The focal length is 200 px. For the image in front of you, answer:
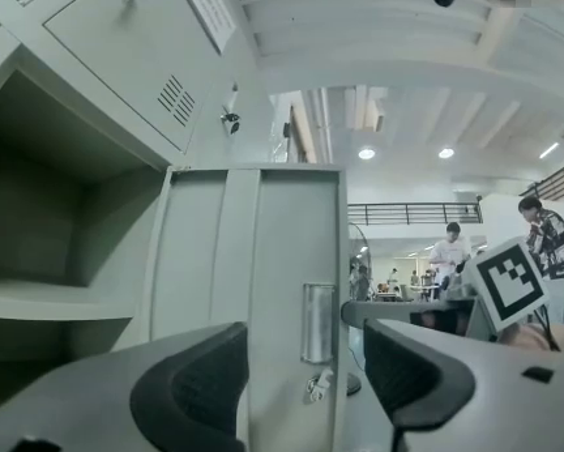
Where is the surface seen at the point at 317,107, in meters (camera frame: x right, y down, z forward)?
(0.807, -2.864, 4.311)

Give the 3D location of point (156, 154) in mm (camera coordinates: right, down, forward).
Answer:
(-177, -99, 249)

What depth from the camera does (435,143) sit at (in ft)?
13.866

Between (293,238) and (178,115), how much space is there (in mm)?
266

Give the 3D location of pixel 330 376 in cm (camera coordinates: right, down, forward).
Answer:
(4.9, 16.5, 17.7)

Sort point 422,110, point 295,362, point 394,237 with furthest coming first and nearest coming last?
point 394,237 → point 422,110 → point 295,362

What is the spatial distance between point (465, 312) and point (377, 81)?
168.7 centimetres

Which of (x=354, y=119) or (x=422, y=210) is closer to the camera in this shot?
(x=354, y=119)

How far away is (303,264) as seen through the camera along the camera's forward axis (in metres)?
0.223

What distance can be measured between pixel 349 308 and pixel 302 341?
0.066 m

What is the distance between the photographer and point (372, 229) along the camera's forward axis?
572.7 cm

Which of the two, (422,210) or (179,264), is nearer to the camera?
(179,264)

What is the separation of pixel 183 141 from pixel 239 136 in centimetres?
20.2

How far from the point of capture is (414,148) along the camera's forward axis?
181.17 inches

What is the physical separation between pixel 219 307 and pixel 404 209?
6.776 meters

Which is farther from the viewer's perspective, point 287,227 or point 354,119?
point 354,119

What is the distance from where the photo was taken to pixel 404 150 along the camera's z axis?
4.783 m

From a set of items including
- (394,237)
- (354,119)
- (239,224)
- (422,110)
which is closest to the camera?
(239,224)

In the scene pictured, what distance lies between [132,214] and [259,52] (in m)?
1.703

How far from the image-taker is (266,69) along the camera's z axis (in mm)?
1310

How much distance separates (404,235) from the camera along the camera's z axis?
5296 mm

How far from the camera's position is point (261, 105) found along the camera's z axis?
23.53 inches

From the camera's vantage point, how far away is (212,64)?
34.0 cm
